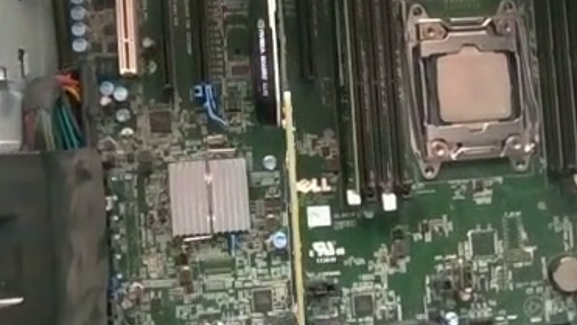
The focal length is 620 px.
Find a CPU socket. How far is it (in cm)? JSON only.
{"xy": [470, 84], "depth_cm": 36.0}
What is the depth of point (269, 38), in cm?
29.0
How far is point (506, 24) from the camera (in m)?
0.364
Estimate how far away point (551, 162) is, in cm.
36.5
